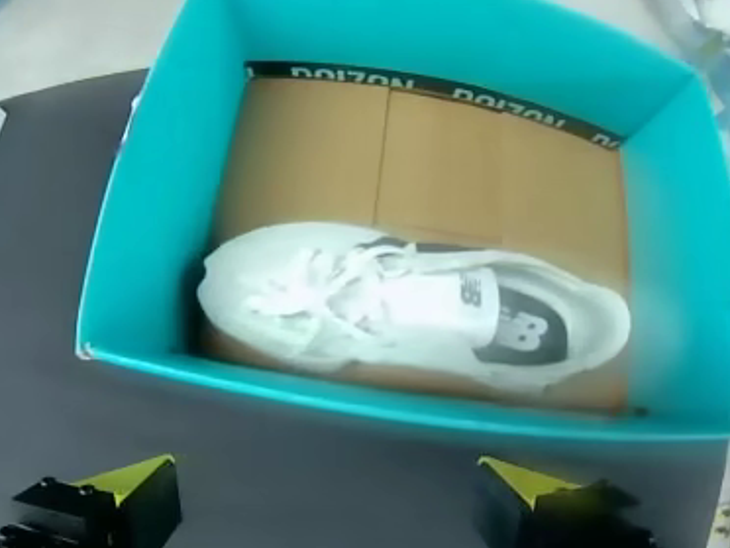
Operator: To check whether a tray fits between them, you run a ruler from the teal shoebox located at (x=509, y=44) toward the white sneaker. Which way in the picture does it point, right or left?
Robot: left
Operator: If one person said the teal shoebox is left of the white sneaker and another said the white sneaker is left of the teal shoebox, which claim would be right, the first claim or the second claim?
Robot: the second claim
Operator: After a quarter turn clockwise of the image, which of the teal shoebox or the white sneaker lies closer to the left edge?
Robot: the white sneaker
